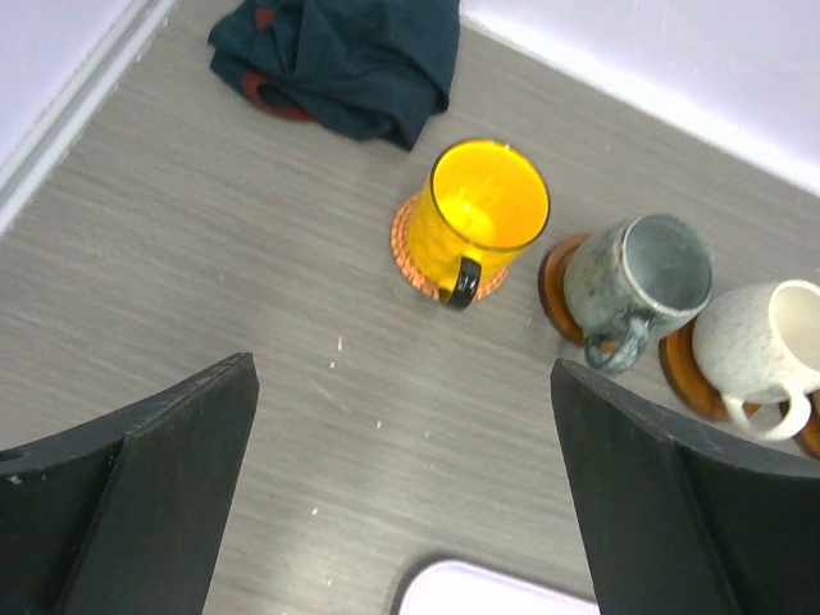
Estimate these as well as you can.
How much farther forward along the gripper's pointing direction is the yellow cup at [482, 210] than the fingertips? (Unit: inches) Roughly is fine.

10 inches

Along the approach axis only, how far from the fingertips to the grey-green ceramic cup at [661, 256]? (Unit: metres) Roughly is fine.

0.20 metres

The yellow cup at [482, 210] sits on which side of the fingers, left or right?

right

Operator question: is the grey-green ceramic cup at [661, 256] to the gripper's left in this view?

no

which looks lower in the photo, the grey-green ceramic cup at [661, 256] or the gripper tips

the gripper tips

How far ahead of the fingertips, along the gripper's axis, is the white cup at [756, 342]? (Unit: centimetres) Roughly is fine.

14 centimetres

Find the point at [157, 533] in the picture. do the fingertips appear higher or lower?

higher

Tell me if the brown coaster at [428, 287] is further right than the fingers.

yes

